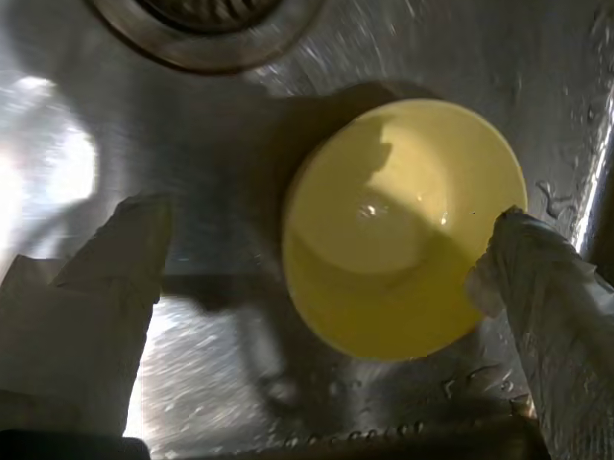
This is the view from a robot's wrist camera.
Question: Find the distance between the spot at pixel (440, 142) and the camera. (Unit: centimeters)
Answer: 24.5 centimeters

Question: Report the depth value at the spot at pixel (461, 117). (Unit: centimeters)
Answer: 22.9 centimeters

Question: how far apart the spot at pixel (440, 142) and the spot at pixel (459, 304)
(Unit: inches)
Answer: 3.5 inches

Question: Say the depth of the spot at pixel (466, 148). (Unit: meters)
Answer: 0.243 meters

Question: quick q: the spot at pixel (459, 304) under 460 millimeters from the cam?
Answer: yes

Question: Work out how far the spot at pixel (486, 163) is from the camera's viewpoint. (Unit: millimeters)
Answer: 243 millimeters

